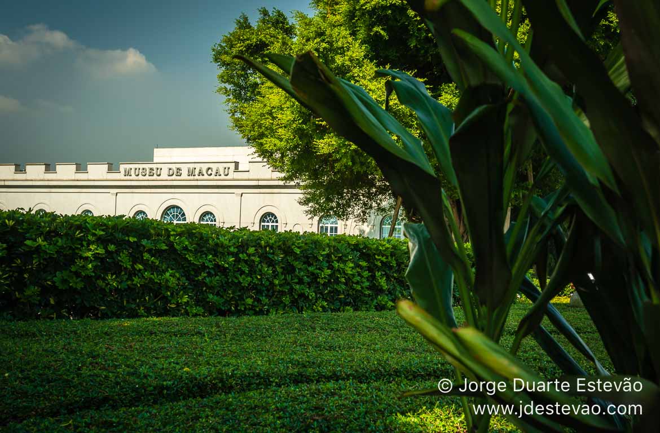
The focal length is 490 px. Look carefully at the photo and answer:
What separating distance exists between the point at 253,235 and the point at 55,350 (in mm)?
3681

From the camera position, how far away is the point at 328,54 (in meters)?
14.7

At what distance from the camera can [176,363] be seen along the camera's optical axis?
378cm

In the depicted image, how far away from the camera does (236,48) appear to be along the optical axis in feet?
65.9

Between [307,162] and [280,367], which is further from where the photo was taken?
[307,162]

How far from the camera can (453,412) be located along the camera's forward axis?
2.87 metres

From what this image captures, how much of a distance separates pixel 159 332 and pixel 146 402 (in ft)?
6.96

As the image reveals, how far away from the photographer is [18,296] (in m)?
5.68

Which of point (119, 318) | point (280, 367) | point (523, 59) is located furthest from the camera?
point (119, 318)

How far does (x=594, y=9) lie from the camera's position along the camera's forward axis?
1.23 m

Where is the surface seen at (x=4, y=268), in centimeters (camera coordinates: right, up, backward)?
(-372, -59, -556)

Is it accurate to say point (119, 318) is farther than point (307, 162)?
No

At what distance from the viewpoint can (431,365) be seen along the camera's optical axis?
3.94 metres

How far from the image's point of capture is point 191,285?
6871 mm

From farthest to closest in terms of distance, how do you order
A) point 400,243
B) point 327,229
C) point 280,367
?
point 327,229 > point 400,243 > point 280,367

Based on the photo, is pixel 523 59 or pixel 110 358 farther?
pixel 110 358

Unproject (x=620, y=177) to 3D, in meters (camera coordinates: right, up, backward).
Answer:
(0.56, 0.08, -0.93)

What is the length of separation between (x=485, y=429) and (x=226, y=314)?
20.0 ft

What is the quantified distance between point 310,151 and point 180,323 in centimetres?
1052

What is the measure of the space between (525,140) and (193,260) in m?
6.09

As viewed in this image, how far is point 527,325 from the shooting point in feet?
4.31

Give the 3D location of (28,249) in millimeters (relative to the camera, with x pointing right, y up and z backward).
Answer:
(-3523, -386, -5691)

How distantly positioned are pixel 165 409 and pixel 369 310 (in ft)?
18.2
